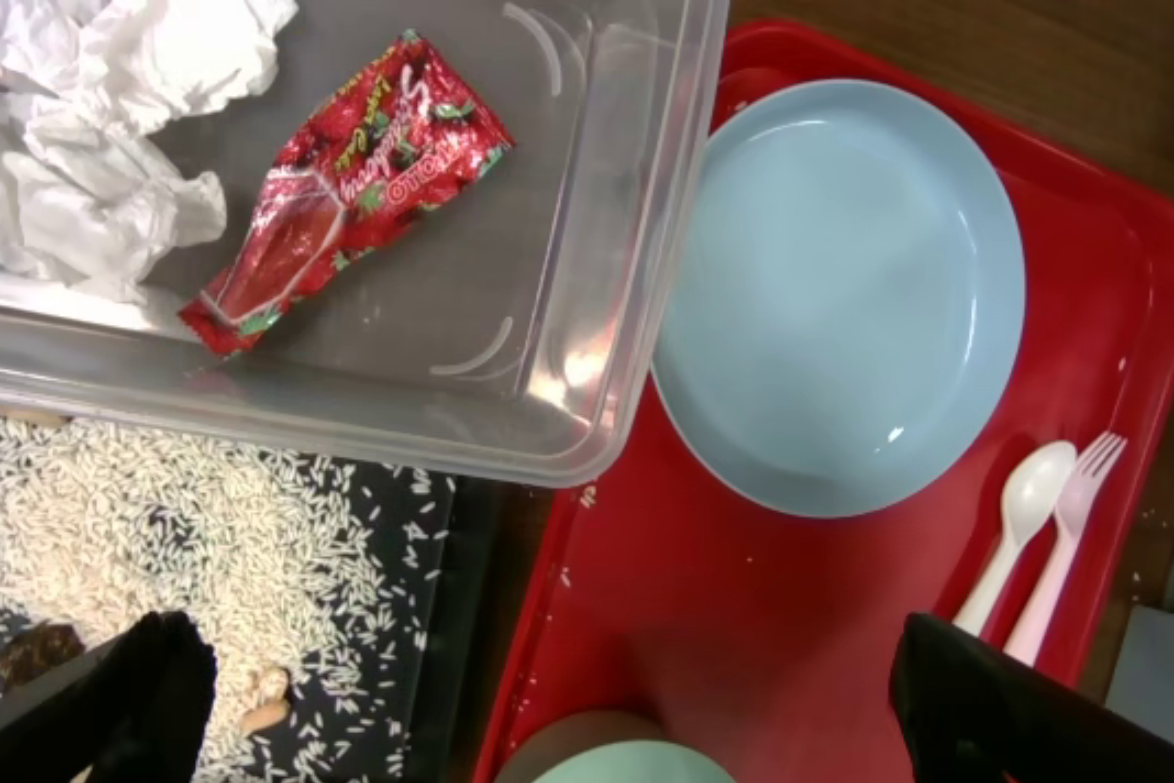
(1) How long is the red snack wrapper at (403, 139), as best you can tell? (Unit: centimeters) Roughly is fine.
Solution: Estimated 13cm.
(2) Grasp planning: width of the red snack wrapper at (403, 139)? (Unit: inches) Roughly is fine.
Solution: Just about 2in.
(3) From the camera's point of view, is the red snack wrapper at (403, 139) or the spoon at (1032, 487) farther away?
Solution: That's the spoon.
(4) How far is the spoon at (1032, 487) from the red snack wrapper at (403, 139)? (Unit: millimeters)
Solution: It's about 338mm.
